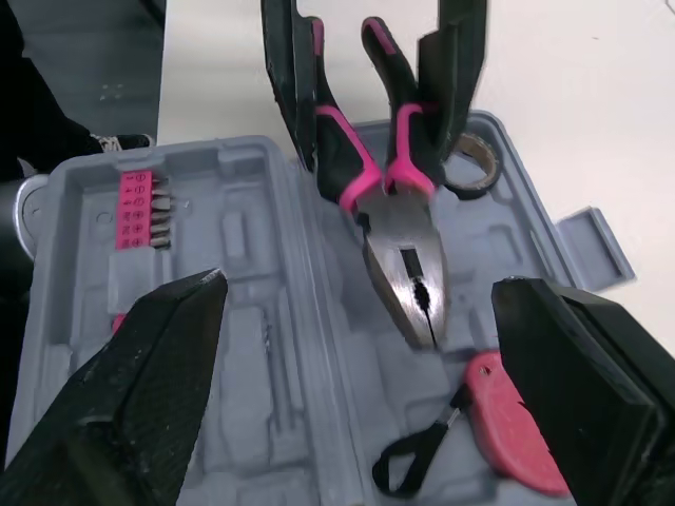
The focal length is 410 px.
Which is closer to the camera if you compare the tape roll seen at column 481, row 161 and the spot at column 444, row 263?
spot at column 444, row 263

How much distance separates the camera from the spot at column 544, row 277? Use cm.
20.3

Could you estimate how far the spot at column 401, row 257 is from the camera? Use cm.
13.8

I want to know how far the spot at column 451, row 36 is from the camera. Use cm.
14.0

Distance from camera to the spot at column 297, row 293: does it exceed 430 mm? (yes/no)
no

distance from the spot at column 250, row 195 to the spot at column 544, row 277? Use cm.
15.8

